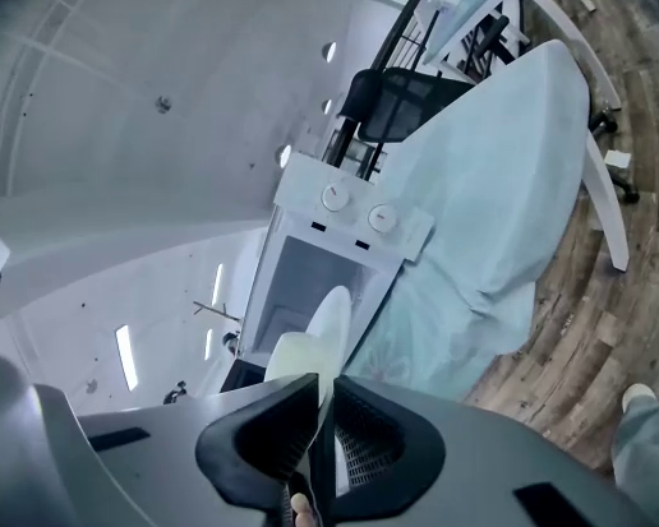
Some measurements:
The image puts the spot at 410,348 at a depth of 25.4 cm.
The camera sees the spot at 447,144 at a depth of 34.0 cm.
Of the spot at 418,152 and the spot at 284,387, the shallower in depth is the spot at 284,387.
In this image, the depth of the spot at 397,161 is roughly 63.4 cm.
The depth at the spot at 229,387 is 32.6 cm.
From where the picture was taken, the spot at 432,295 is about 25.4 cm away.
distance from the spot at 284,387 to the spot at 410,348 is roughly 23.3 cm
